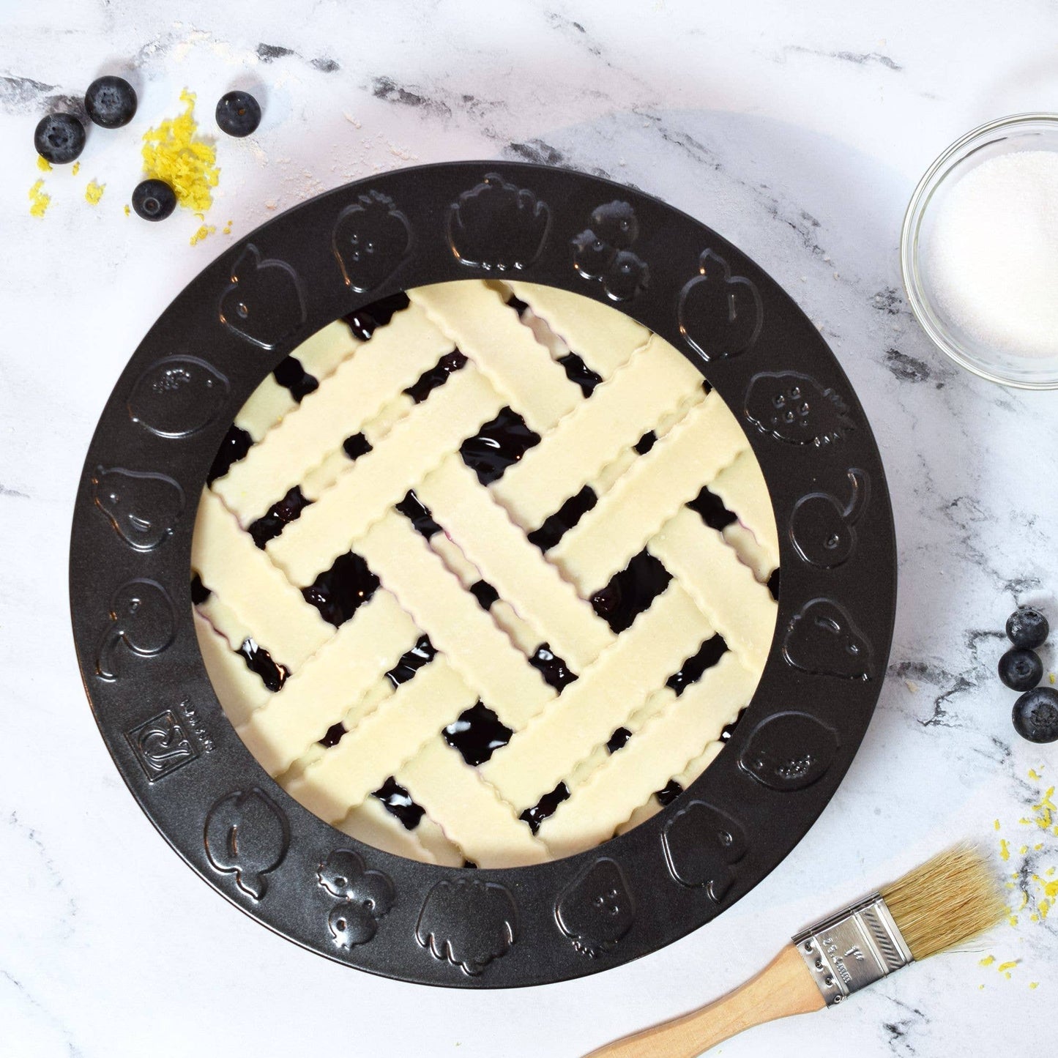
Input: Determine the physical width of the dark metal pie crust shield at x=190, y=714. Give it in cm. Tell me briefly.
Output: Approximately 26.2 cm.
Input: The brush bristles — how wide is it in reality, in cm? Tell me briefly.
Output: It measures about 3.2 cm.
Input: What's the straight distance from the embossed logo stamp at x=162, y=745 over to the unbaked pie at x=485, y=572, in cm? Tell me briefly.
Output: They're about 11.8 cm apart.
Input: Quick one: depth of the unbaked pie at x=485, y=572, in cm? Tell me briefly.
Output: The unbaked pie at x=485, y=572 sits about 45.1 cm away.
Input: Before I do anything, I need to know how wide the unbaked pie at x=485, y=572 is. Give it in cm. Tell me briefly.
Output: Something like 19.4 cm.
